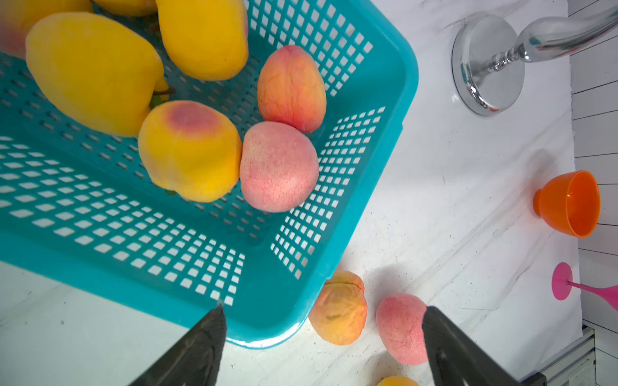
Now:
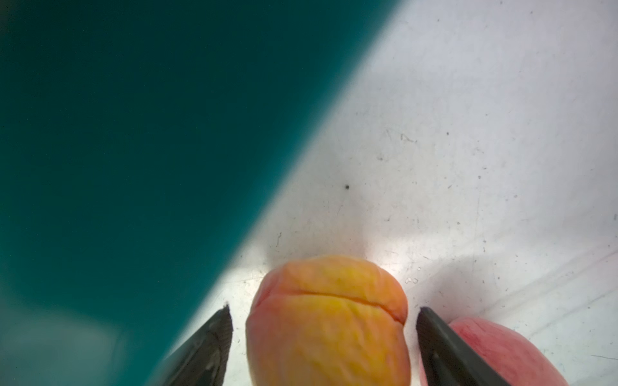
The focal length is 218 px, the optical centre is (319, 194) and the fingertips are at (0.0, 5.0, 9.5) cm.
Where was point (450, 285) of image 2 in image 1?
[385, 280]
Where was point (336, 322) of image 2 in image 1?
[340, 290]
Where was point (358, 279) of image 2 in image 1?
[345, 276]
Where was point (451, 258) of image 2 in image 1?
[383, 266]
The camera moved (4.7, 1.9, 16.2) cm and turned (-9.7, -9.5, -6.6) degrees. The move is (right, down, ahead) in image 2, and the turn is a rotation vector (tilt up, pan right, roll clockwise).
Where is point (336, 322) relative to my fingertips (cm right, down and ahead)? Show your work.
Match in image 1: (340, 290)
Lens distortion: small, but non-square pixels can throw off triangulation
Depth ≈ 7.4 cm
Right of the camera ≈ 0.6 cm
Down from the camera ≈ 4.1 cm
Offset = (right, down, depth) − fingertips = (0.6, 4.1, 7.4) − (0.0, 5.0, 9.5) = (0.6, -0.9, -2.1) cm
Would closing now pinch that exact spot? maybe
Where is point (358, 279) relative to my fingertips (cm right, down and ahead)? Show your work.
Match in image 1: (345, 276)
Lens distortion: small, but non-square pixels can throw off triangulation
Depth ≈ 8.7 cm
Right of the camera ≈ 1.6 cm
Down from the camera ≈ 3.2 cm
Offset = (right, down, depth) − fingertips = (1.6, 3.2, 8.7) − (0.0, 5.0, 9.5) = (1.6, -1.8, -0.8) cm
Would closing now pinch that exact spot? no
